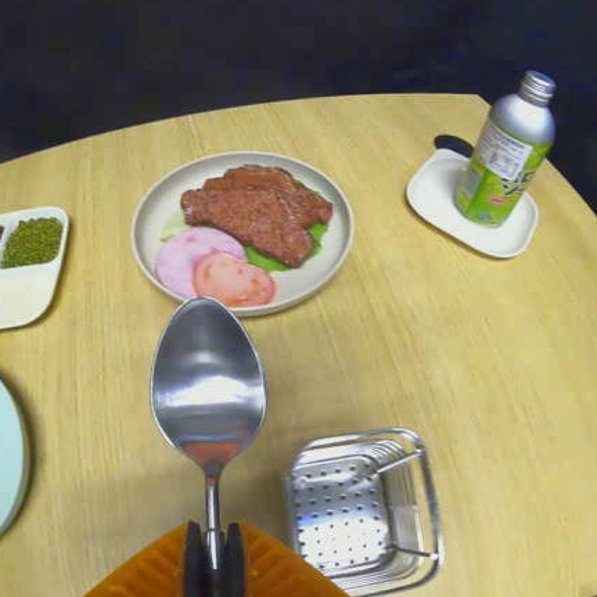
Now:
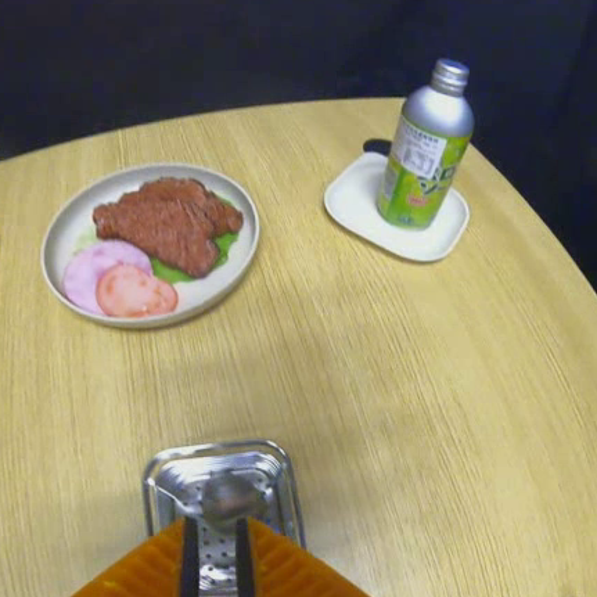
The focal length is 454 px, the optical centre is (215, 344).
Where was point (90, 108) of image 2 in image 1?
[155, 93]
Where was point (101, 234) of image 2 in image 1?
[191, 221]
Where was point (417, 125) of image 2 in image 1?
[505, 131]
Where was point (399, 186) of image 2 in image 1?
[482, 185]
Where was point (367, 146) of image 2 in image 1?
[438, 141]
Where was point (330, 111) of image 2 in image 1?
[398, 105]
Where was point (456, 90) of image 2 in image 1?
[542, 101]
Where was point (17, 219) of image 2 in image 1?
[93, 204]
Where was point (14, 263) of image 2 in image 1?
[96, 249]
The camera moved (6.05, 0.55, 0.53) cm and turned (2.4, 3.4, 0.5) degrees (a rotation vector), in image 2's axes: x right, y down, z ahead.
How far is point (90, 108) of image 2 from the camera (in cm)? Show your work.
Same point in image 1: (155, 93)
Lens distortion: too large to triangulate
Estimated depth ≈ 57.1 cm
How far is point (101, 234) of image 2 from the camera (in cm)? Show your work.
Same point in image 1: (191, 221)
Lens distortion: too large to triangulate
Estimated depth ≈ 41.3 cm
